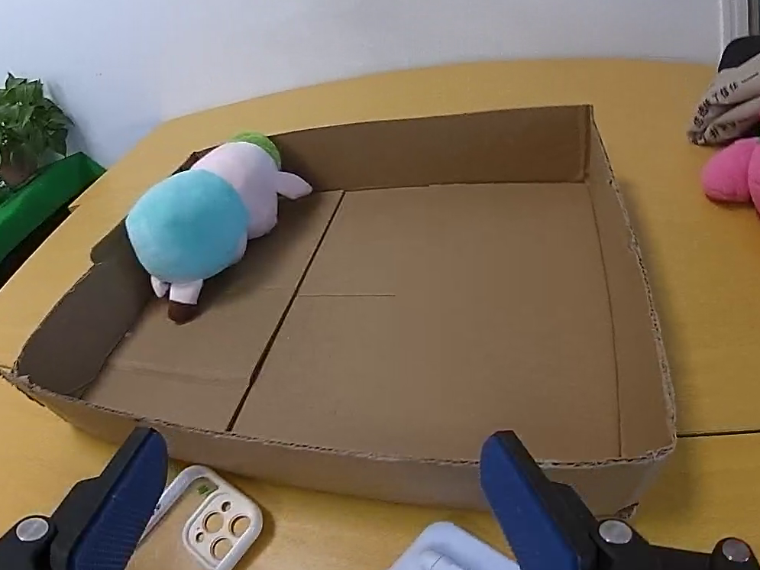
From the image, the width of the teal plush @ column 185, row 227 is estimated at 0.107 metres.
